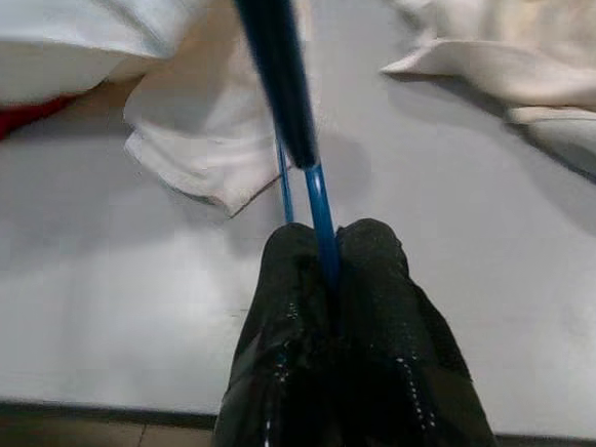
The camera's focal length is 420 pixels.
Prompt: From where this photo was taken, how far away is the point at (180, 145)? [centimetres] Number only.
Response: 20.6

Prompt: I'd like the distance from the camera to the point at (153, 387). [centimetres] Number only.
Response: 13.2

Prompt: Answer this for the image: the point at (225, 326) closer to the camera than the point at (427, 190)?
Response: Yes

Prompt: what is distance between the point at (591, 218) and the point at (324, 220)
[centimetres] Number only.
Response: 16.7

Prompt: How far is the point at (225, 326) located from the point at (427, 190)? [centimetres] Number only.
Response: 11.3

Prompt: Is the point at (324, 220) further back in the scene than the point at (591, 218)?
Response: No

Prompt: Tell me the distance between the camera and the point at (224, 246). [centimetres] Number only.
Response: 17.0

